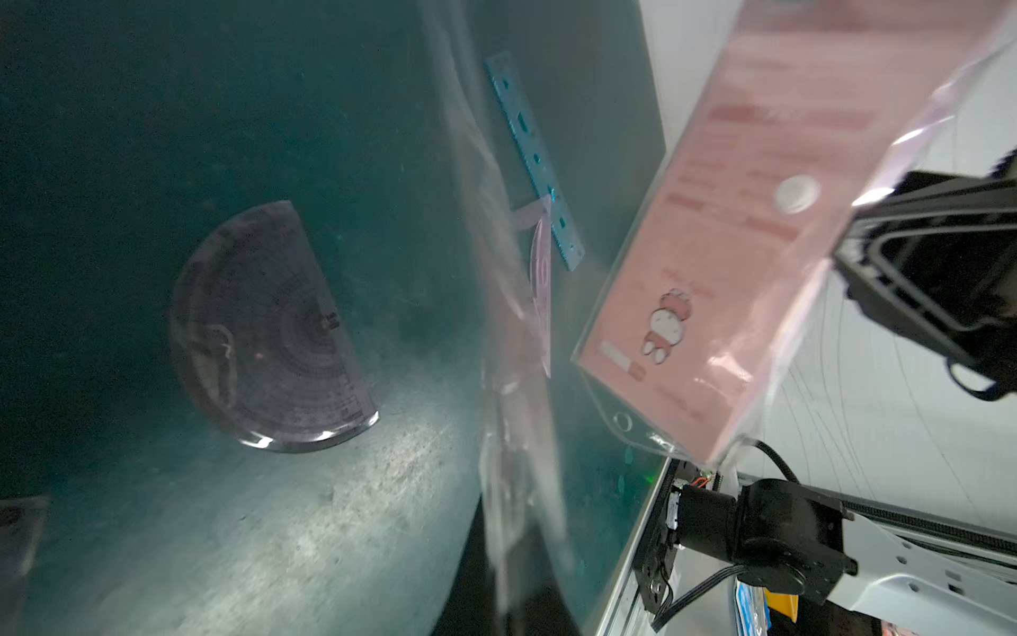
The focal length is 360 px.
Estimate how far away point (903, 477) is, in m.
0.569
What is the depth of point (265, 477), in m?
0.135
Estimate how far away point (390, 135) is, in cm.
18.2
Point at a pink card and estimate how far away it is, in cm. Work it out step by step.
Pixel: (828, 71)
Opposite edges: (688, 127), (844, 226)
Apparent size = √((844 - 688)² + (226 - 127)²) = 185 px
Actual size ≈ 7.2 cm
Distance from the camera = focal length · actual size / apparent size = 360 · 7.2 / 185 = 14.0 cm
